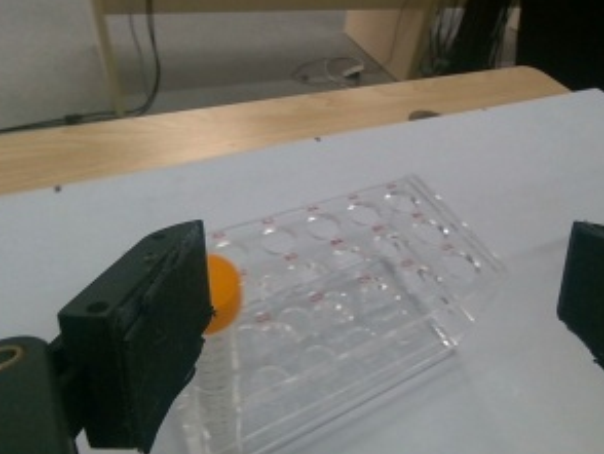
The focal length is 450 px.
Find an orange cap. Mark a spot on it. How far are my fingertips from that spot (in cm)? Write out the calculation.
Where the fingertips would meet: at (378, 246), depth ≈ 11.2 cm
Orange cap: at (224, 282), depth ≈ 12.3 cm
Ahead = object depth - fingertip depth = 12.3 - 11.2 = 1.1 cm
Right of the fingertips ≈ -4.1 cm
Down from the fingertips ≈ 1.0 cm
Total distance = sqrt(ahead^2 + right^2 + down^2) = sqrt(1.1^2 + (-4.1)^2 + 1.0^2) = 4.4 cm
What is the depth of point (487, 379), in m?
0.253
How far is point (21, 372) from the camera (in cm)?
5.8
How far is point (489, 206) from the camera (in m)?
0.362
